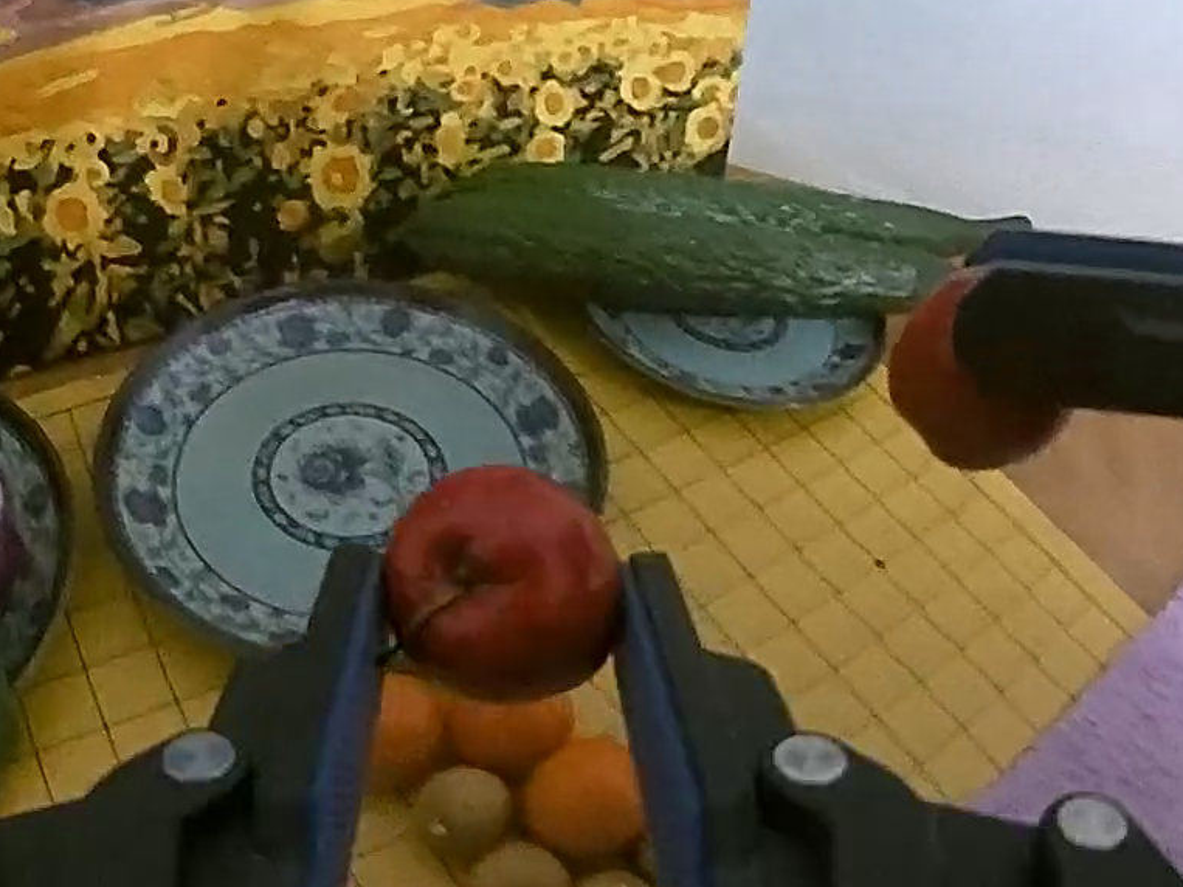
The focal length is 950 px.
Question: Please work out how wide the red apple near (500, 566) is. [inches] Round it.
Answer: Approximately 1 in.

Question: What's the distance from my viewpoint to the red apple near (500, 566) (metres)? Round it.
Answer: The red apple near (500, 566) sits about 0.11 m away.

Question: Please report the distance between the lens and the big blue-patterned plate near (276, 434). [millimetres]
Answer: Close to 341 mm.

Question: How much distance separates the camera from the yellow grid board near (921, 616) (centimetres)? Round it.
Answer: Roughly 31 cm.

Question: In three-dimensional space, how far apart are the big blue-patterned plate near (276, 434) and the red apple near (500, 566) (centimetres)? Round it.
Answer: Estimated: 25 cm.

